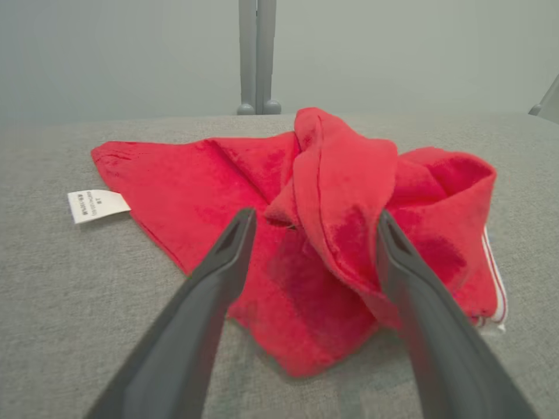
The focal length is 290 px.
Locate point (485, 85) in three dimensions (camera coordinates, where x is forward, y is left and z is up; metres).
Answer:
(0.762, -0.609, 0.368)

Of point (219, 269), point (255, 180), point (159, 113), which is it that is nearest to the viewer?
point (219, 269)

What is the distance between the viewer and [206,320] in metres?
0.069

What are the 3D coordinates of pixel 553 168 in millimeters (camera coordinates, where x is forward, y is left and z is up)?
(315, -341, 51)

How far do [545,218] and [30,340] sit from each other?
1.278 ft

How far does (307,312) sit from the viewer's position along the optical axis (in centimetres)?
15.5

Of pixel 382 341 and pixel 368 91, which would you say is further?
pixel 368 91

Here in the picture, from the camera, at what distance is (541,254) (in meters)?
0.208

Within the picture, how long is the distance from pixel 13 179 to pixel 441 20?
31.86 inches

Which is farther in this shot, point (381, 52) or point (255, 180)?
point (381, 52)

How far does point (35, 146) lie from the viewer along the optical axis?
0.262 meters

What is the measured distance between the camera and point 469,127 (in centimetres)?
37.5

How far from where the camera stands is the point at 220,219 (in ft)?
0.657

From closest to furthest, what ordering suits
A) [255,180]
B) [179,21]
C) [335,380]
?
[335,380]
[255,180]
[179,21]

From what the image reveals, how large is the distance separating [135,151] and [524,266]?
12.74 inches

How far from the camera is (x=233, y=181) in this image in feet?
0.753

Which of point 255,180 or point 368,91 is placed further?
point 368,91

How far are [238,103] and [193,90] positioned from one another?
0.098 meters

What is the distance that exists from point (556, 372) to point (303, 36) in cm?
63.5

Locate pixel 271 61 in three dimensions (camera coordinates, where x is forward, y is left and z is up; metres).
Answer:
(0.593, 0.017, 0.315)

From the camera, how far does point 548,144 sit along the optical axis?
0.370 metres

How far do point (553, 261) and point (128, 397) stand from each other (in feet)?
0.946

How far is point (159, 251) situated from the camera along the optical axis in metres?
0.186
